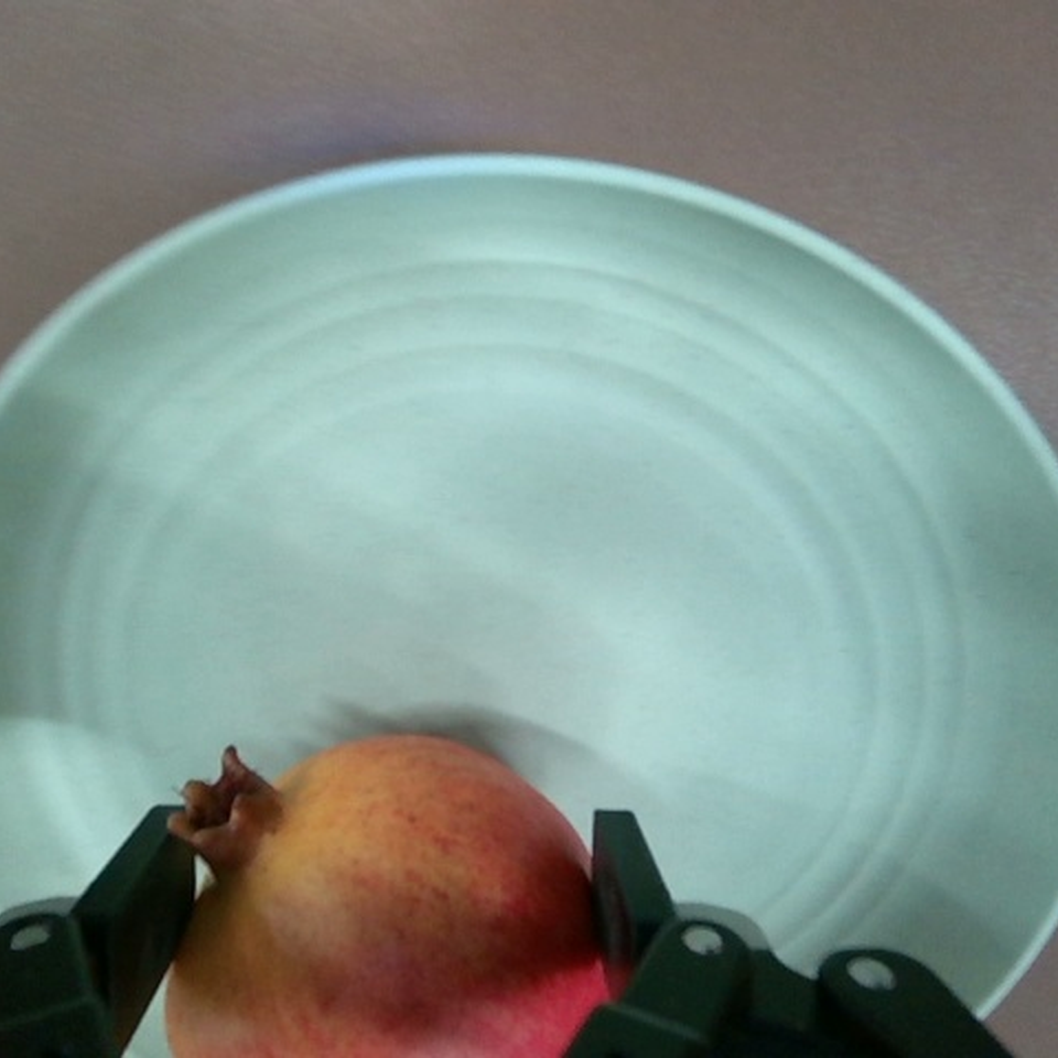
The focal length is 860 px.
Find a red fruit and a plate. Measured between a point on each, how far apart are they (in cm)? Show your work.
Red fruit: at (397, 902), depth ≈ 12.6 cm
Plate: at (565, 463), depth ≈ 16.3 cm
Difference in the image plane ≈ 7.4 cm
Depth difference = 16.3 - 12.6 = 3.7 cm
Straight-line distance = √(difference in the image plane² + depth difference²) = √(7.4² + 3.7²) = 8.3 cm
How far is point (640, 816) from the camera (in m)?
0.19
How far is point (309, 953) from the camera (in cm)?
12.3
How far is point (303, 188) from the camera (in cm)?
13.4
